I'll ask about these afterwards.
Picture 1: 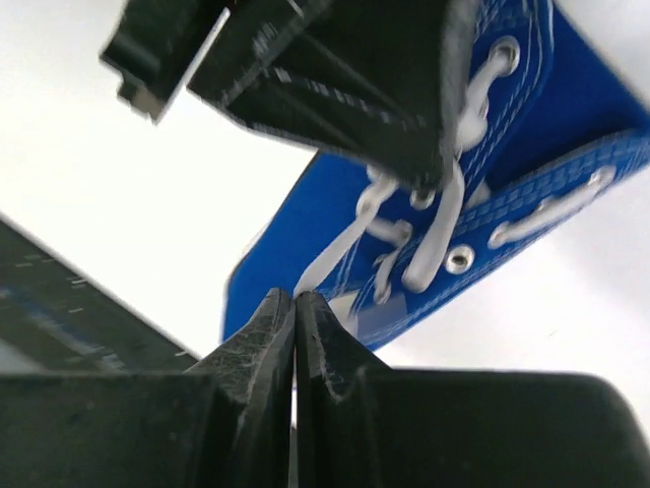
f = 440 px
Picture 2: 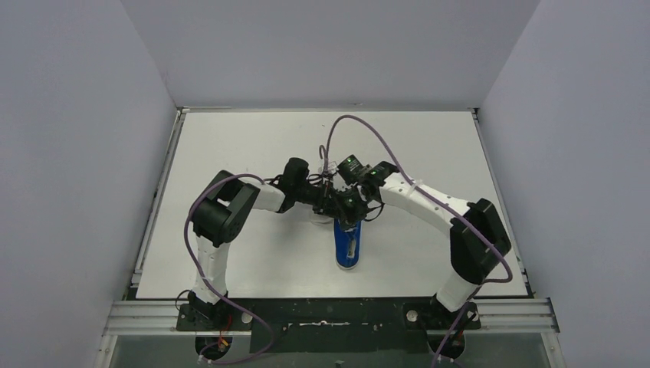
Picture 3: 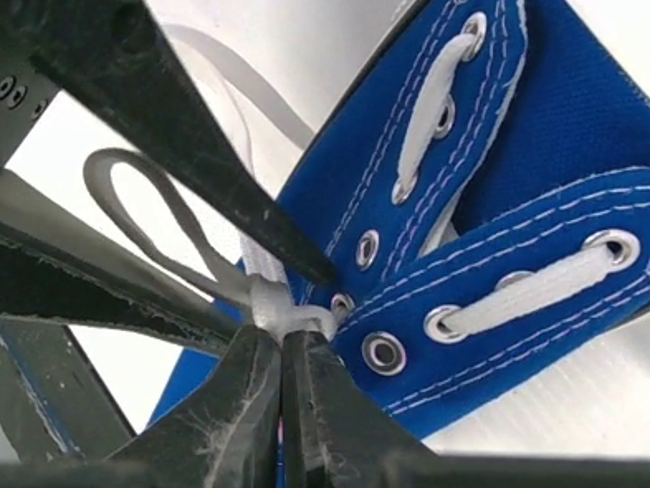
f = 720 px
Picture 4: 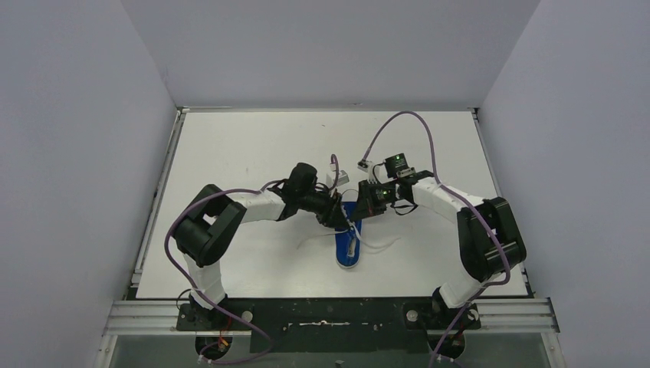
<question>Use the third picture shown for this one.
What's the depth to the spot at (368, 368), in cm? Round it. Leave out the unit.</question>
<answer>15</answer>
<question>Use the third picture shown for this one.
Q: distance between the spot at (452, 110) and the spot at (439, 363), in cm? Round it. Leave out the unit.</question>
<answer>5</answer>
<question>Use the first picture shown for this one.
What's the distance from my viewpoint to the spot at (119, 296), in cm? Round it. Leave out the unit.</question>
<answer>29</answer>
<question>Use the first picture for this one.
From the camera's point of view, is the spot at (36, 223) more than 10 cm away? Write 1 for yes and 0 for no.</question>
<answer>1</answer>
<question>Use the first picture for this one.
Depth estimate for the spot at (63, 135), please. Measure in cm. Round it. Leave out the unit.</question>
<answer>23</answer>
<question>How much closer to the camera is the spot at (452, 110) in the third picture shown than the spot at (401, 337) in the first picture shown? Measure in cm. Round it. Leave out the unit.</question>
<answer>11</answer>
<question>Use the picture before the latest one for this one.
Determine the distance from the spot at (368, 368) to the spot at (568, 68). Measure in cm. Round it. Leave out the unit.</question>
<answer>7</answer>
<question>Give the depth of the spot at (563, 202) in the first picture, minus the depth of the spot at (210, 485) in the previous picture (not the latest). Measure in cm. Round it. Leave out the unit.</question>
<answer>7</answer>
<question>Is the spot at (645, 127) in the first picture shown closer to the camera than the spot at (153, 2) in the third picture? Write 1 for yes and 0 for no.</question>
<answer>1</answer>
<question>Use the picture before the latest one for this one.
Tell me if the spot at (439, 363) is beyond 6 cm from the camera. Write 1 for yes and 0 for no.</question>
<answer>1</answer>
